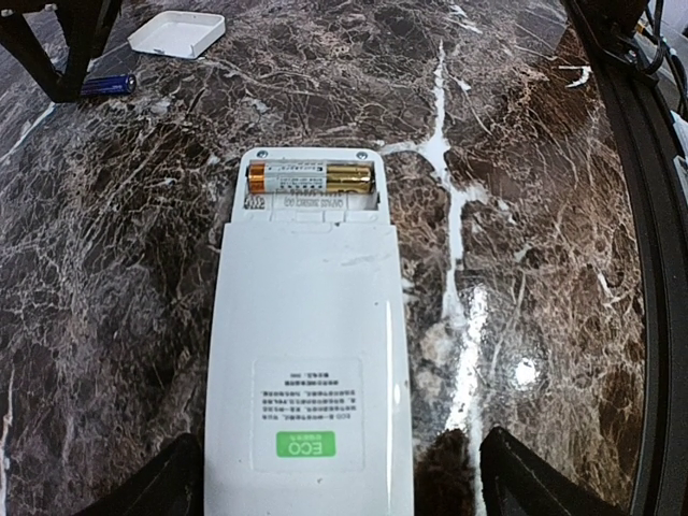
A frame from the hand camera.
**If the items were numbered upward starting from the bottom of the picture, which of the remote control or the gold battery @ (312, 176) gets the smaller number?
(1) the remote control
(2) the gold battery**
1

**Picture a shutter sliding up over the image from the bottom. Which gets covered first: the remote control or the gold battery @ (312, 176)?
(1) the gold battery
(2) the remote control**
2

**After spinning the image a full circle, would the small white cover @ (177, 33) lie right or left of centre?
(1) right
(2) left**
2

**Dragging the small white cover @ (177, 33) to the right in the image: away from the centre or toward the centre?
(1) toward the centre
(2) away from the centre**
1

